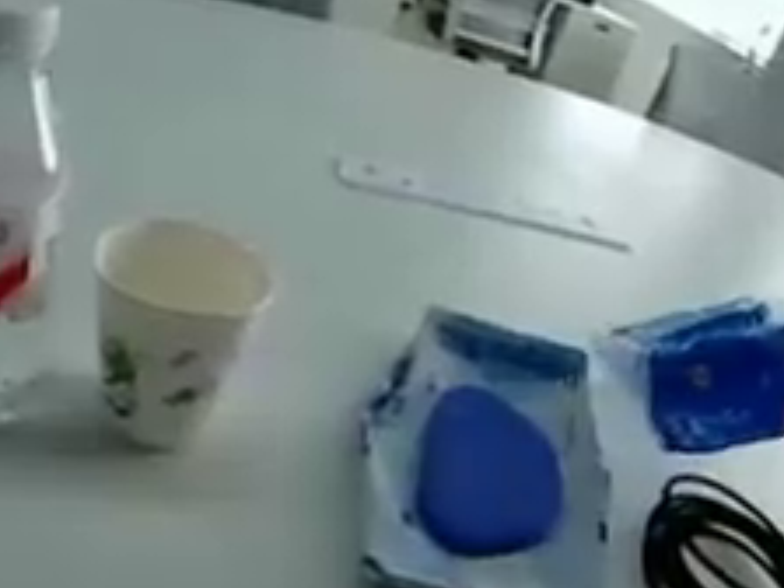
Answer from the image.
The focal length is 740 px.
**Suppose the robot picks up the white paper cup, then the blue plastic packet seen at column 719, row 372. Which way does its hand move between the picks, right or left?**
Right

**Were the white paper cup and the blue plastic packet seen at column 719, row 372 swapped, would the camera then see the blue plastic packet seen at column 719, row 372 to the right or left of the white paper cup?**
Left

